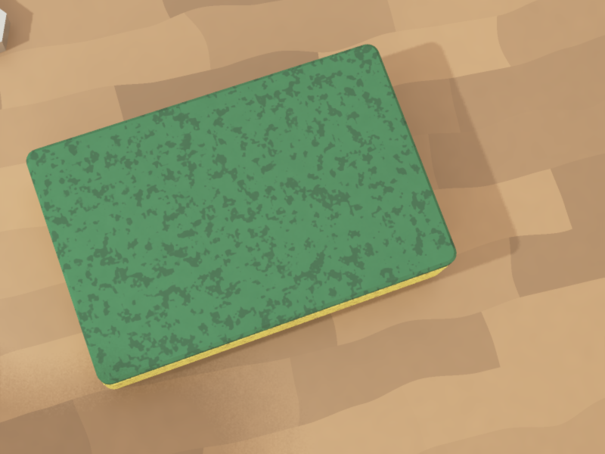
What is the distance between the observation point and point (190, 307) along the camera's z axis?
33.7 cm

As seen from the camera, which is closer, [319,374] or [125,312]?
[125,312]

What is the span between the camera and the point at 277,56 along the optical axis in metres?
0.382

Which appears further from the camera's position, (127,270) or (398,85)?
(398,85)

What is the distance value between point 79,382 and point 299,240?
0.260ft

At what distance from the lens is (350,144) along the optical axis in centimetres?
35.1

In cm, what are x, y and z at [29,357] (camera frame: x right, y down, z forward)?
(-8.2, 3.9, 35.5)

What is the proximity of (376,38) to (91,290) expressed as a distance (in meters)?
0.127

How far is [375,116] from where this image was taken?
13.92 inches

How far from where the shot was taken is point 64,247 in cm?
33.7

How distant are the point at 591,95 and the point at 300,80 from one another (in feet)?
0.334

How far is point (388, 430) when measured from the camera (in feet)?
1.183

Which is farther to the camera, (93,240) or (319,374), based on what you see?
(319,374)

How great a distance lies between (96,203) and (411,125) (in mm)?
106

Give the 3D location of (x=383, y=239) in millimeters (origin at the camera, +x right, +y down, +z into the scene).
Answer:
(24, 4, 346)

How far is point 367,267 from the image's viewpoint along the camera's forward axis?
13.54 inches

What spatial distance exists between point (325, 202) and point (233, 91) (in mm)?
43

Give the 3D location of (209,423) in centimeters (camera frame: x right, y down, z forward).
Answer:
(-2.8, 5.9, 35.6)

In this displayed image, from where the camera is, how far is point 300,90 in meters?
0.353

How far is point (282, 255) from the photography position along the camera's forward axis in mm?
342

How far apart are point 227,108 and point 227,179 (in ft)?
0.071
